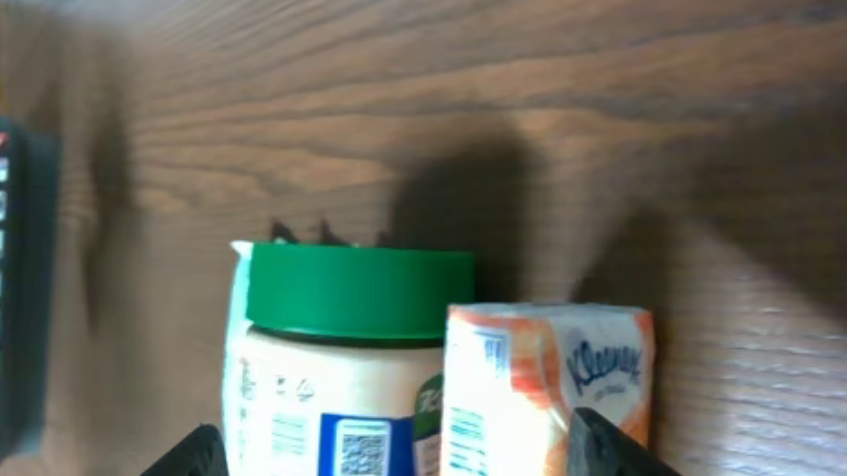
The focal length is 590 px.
Estimate how far the jar sits to the left or right of the gripper tips. Measure in m. Number only. Use signs: + is right. -> -0.012
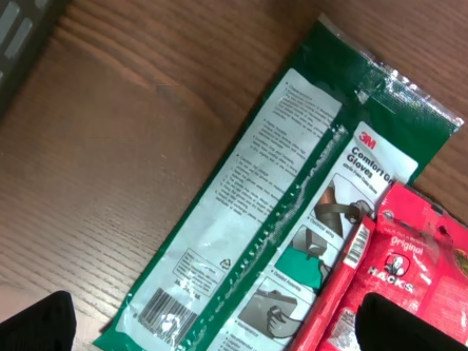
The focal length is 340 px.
Estimate how far the red snack packet @ <427, 264> sits to the left or right of the gripper tips. Measure in m. Number only. Count right as positive. -> 0.157
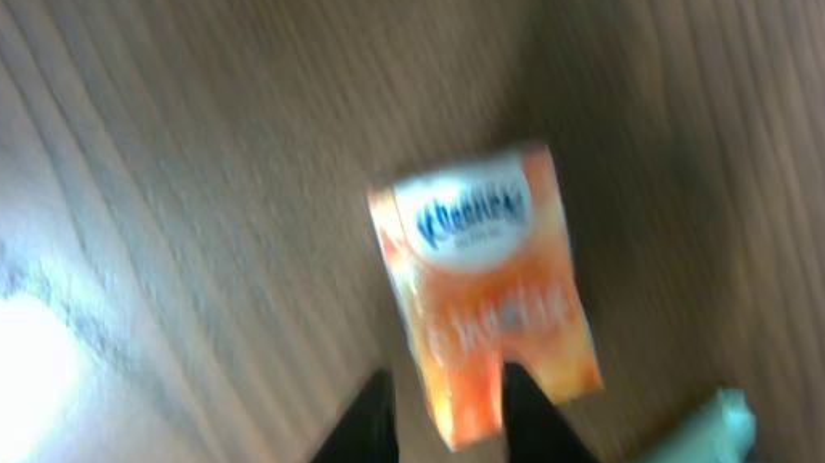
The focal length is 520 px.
Estimate how far the orange Kleenex tissue pack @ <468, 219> sits to the left or right of the gripper tips. Measure in m. Number only. Count right as positive. -> 0.009
